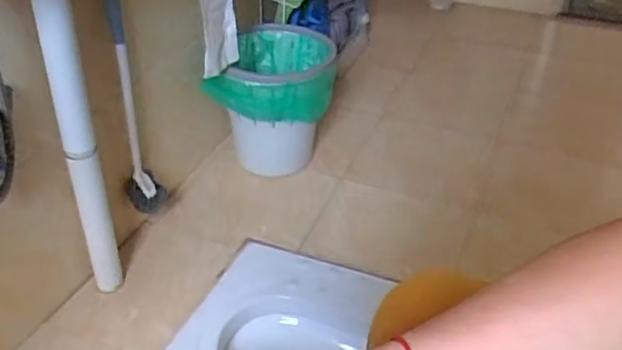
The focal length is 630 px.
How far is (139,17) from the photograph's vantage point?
117.5 centimetres

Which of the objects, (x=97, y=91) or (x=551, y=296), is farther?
(x=97, y=91)

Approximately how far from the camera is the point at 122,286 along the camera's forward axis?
1.11m

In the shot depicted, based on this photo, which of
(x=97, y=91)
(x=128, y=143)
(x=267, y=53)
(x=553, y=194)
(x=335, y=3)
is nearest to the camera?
(x=97, y=91)

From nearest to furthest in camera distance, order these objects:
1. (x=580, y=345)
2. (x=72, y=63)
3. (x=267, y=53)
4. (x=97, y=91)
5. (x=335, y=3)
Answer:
1. (x=580, y=345)
2. (x=72, y=63)
3. (x=97, y=91)
4. (x=267, y=53)
5. (x=335, y=3)

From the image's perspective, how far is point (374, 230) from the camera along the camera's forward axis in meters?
1.31

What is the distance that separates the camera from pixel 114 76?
103.9 cm

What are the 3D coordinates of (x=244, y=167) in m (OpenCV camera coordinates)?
(-0.147, -0.017, 1.393)

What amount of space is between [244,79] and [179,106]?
0.596 ft

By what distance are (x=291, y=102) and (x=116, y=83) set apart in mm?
343

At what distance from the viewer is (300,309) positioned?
3.707 feet

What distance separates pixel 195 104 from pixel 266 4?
0.28 metres

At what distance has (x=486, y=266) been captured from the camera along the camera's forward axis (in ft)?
4.24

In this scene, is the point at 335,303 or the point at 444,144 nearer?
the point at 335,303

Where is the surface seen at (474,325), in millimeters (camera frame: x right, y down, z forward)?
(89, 82, 350)

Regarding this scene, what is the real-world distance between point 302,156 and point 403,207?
0.25 m

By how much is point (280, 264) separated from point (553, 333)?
0.87 meters

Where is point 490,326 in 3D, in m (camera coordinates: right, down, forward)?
(0.097, 0.083, 0.348)

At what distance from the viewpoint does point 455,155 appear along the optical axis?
1509 millimetres

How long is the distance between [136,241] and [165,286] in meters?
0.11

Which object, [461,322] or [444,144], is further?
[444,144]

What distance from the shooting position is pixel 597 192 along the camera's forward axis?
156.2 centimetres

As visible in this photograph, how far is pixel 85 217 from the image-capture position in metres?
1.03
